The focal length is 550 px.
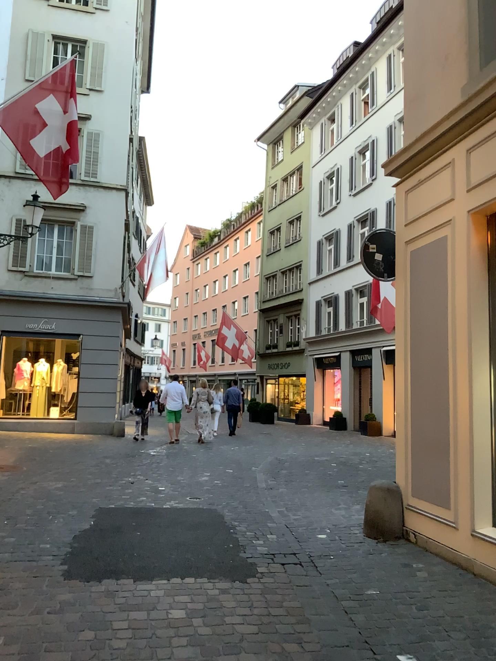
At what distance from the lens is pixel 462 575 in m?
3.97

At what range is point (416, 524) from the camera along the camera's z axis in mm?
4730

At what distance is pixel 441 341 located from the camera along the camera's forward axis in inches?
180

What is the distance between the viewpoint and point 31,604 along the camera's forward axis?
3258mm

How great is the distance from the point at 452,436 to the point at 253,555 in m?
1.83

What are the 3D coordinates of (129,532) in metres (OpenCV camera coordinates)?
(-1.02, 1.80, 4.75)

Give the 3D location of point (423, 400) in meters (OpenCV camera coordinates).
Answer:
(1.57, 0.68, 4.87)

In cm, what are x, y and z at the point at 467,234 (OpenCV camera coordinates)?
(178, -71, 444)

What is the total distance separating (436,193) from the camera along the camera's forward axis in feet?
16.0

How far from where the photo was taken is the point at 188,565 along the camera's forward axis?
159 inches

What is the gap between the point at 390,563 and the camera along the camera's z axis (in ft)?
13.7

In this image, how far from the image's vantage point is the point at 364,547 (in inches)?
177

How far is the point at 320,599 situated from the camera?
354cm

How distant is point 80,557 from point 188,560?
81 cm
